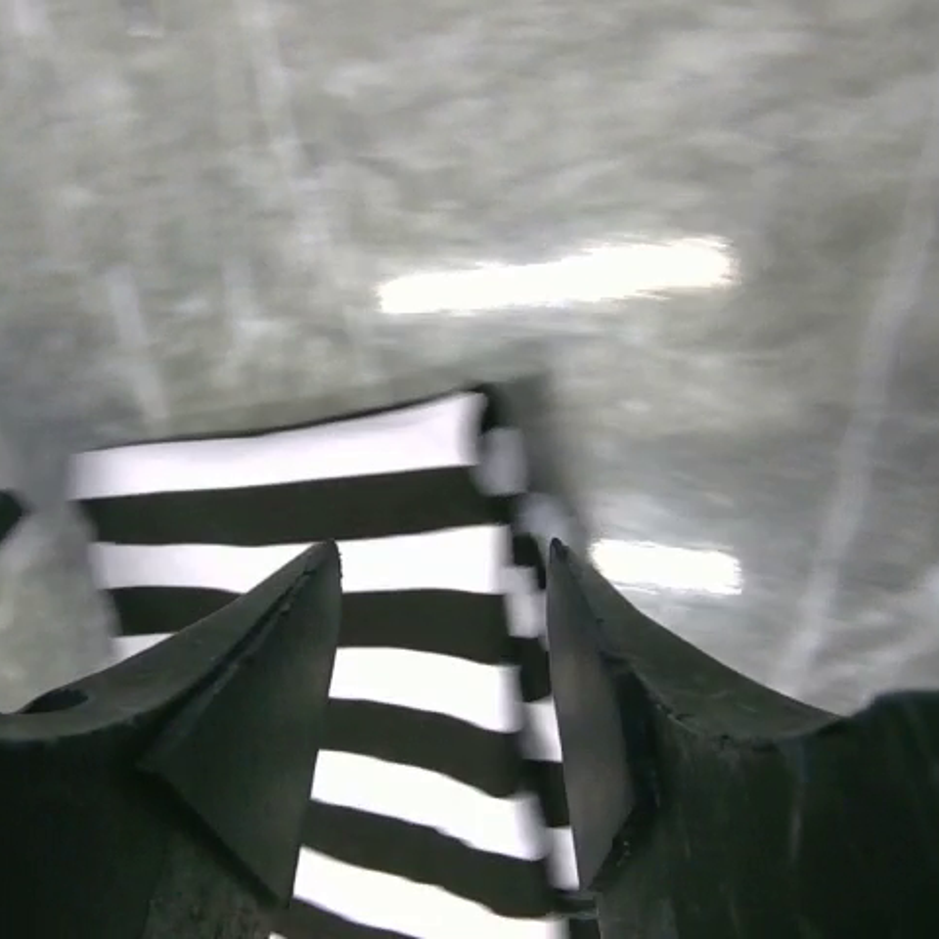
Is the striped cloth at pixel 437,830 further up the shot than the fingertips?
no
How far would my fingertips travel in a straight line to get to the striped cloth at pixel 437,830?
5.1 in
